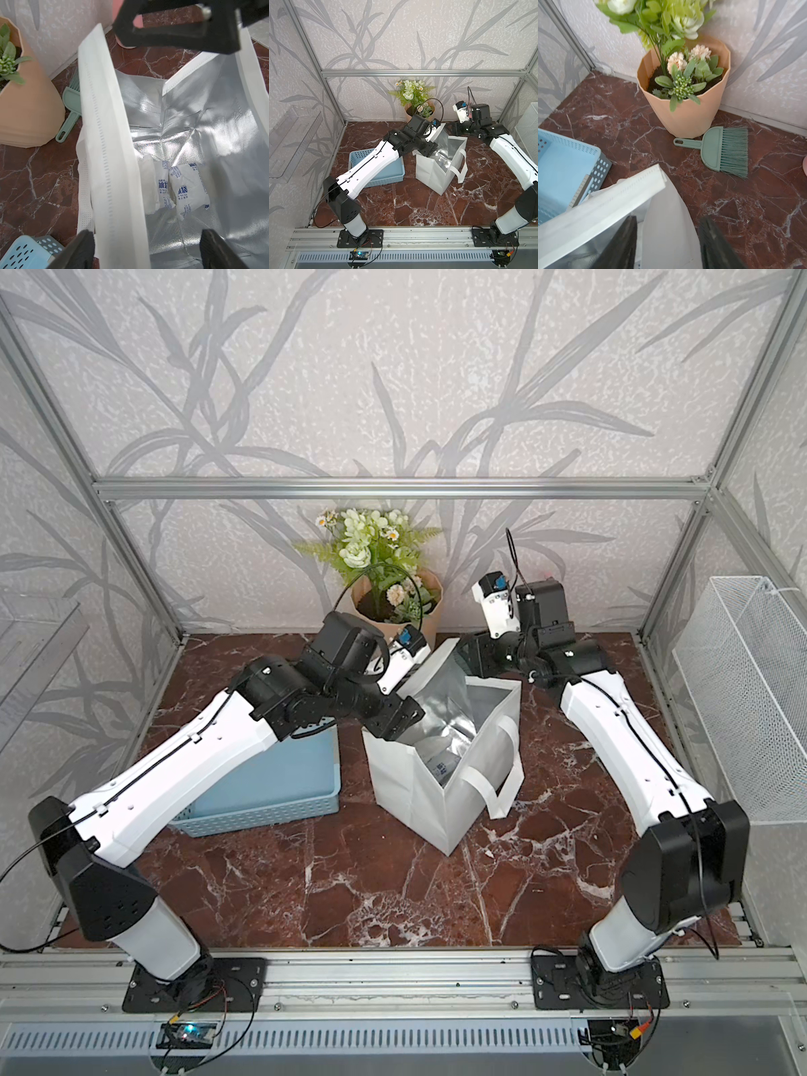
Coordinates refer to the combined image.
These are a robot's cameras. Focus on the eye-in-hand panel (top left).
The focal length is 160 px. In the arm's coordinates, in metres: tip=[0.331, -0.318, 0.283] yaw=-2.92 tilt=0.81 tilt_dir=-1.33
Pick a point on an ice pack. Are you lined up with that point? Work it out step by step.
Ice pack: pixel (190, 189)
Spot straight below the gripper: (147, 238)
Error right in the image ≈ 0.085 m
Error up in the image ≈ 0.049 m
Image right, in the arm's axes = (cos(yaw), sin(yaw)) = (cos(-2.92), sin(-2.92)) = (-0.976, -0.220)
Image up, in the arm's axes = (-sin(yaw), cos(yaw)) = (0.220, -0.976)
Move = error right · image right + error up · image up = 0.085 · (-0.976, -0.220) + 0.049 · (0.220, -0.976) = (-0.072, -0.067) m
New position = tip + move = (0.331, -0.318) + (-0.072, -0.067) = (0.259, -0.385) m
Distance to move = √((-0.072)² + (-0.067)²) = 0.098 m
Lined up (within 0.02 m)? 0.098 ≥ 0.02, so no
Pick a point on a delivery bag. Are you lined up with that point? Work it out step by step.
Delivery bag: pixel (111, 152)
Spot straight below the gripper: (147, 238)
Error right in the image ≈ -0.024 m
Error up in the image ≈ 0.051 m
Image right, in the arm's axes = (cos(yaw), sin(yaw)) = (cos(-2.92), sin(-2.92)) = (-0.976, -0.220)
Image up, in the arm's axes = (-sin(yaw), cos(yaw)) = (0.220, -0.976)
Move = error right · image right + error up · image up = -0.024 · (-0.976, -0.220) + 0.051 · (0.220, -0.976) = (0.035, -0.044) m
New position = tip + move = (0.331, -0.318) + (0.035, -0.044) = (0.366, -0.362) m
Distance to move = √(0.035² + (-0.044)²) = 0.056 m
Lined up (within 0.02 m)? 0.056 ≥ 0.02, so no
